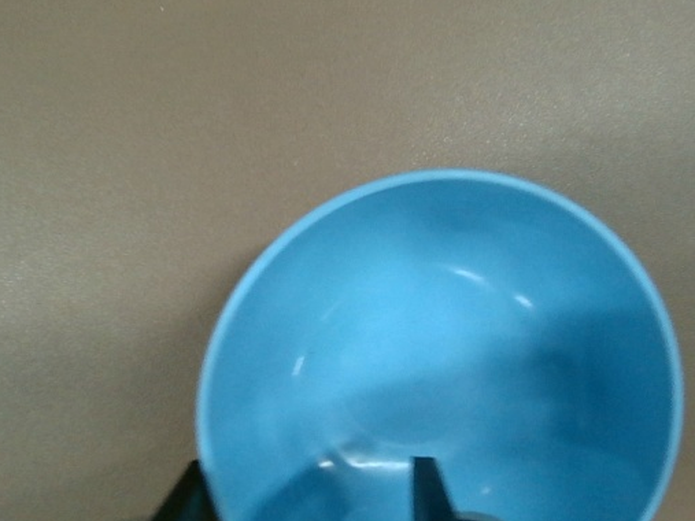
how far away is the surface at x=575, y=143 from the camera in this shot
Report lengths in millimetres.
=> 198
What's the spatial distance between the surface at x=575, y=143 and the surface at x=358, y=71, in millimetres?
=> 84
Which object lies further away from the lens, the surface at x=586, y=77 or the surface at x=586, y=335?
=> surface at x=586, y=77
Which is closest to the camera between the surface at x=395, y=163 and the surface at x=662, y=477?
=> surface at x=662, y=477
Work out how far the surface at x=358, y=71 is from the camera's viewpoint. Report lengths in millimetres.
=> 192
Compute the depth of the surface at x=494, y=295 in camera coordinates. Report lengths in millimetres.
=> 182
